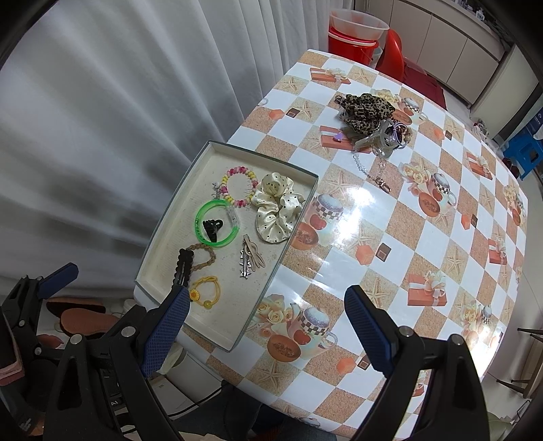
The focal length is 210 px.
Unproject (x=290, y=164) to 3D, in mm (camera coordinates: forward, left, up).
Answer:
(311, -39, 105)

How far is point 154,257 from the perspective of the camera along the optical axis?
0.347m

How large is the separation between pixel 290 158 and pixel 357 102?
17.4 cm

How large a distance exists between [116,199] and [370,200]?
573 millimetres

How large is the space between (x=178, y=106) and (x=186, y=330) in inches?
21.36

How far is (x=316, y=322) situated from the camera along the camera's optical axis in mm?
286

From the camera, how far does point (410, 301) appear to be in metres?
0.266

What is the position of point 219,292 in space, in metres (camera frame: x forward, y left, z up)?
(0.314, 0.073, -0.095)

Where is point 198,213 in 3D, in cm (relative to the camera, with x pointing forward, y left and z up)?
(33.5, 11.1, 3.0)

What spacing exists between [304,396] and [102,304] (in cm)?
74.8

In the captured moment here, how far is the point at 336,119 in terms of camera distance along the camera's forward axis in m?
0.355

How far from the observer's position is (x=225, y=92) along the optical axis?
0.539 m

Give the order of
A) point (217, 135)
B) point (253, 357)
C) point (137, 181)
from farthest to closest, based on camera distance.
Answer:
point (217, 135), point (137, 181), point (253, 357)

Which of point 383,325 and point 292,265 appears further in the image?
point 292,265

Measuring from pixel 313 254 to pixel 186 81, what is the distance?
1.668 feet

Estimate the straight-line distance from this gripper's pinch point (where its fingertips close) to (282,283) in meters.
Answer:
0.185

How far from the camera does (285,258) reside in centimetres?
31.5

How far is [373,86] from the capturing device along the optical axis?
357 millimetres

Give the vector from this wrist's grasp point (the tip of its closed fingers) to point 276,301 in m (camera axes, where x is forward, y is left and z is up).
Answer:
(0.173, -0.015, -0.068)

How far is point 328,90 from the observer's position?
1.224 ft

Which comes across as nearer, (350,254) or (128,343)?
(128,343)

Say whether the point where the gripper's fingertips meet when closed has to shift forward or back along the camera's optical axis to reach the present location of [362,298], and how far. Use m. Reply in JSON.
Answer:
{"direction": "back", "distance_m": 0.033}

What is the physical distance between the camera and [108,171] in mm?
399

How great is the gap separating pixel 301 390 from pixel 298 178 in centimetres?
34.7

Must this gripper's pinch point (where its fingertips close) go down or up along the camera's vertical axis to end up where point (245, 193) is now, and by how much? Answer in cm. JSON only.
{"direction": "up", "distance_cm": 10.1}

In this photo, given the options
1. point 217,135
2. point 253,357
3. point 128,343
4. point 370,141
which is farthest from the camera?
point 217,135

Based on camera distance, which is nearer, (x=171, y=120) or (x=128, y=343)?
(x=128, y=343)
